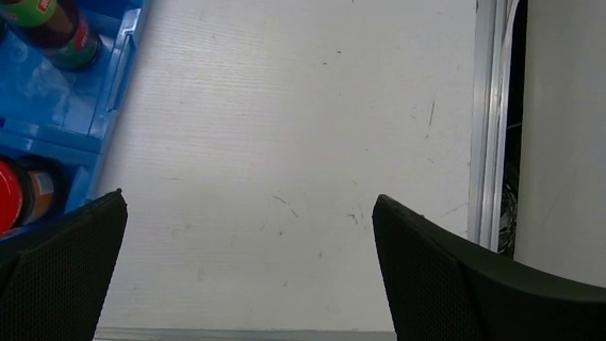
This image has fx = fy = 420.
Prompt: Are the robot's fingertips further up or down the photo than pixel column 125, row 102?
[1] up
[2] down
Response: [2] down

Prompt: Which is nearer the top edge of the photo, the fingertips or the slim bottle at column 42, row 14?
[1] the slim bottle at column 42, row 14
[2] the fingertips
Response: [1] the slim bottle at column 42, row 14

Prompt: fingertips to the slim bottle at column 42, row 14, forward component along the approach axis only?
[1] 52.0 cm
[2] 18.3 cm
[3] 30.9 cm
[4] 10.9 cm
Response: [2] 18.3 cm

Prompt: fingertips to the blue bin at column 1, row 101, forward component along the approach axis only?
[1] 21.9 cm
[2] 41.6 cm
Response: [1] 21.9 cm

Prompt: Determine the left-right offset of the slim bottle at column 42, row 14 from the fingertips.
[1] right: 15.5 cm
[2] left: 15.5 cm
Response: [2] left: 15.5 cm

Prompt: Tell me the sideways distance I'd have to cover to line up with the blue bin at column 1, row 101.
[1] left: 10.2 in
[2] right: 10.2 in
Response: [1] left: 10.2 in

